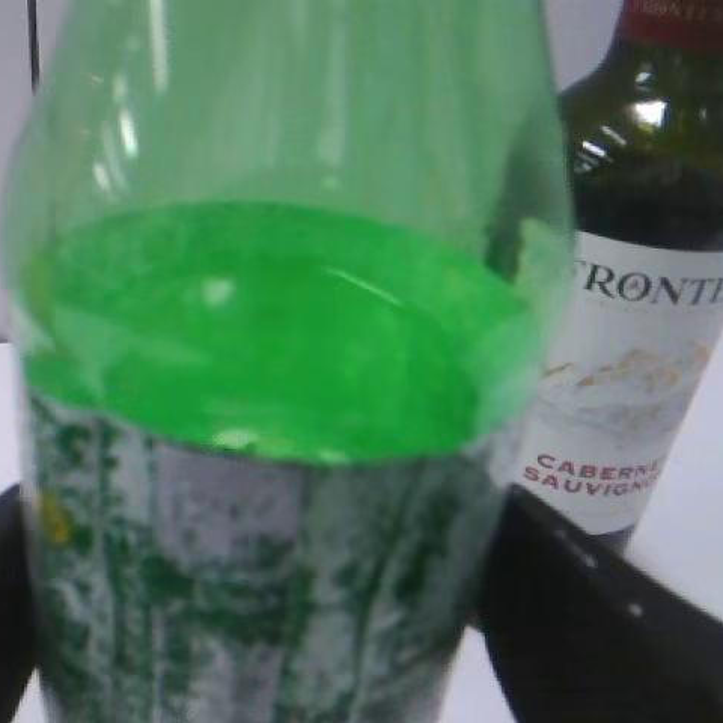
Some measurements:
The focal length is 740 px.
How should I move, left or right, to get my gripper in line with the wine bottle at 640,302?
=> From what I can see, right.
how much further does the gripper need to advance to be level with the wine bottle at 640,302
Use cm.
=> Looks like 6.8 centimetres.
